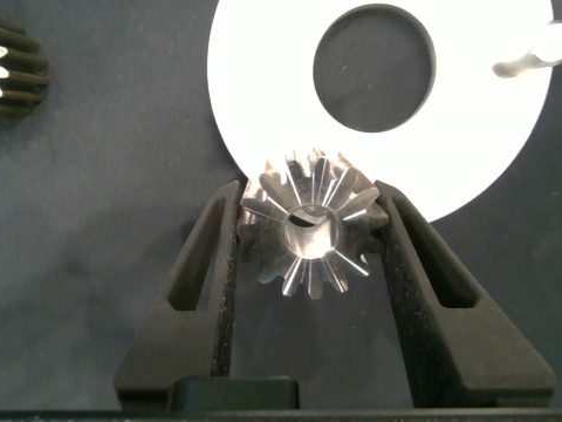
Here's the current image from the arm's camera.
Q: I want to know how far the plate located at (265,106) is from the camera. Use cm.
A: 15.8
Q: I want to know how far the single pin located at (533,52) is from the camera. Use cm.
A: 13.1
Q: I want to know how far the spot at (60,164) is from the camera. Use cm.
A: 17.8
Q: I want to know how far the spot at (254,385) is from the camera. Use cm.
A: 5.9
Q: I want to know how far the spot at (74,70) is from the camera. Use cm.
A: 16.8
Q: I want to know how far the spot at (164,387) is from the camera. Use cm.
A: 6.2
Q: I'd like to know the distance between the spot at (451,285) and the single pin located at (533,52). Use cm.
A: 9.5
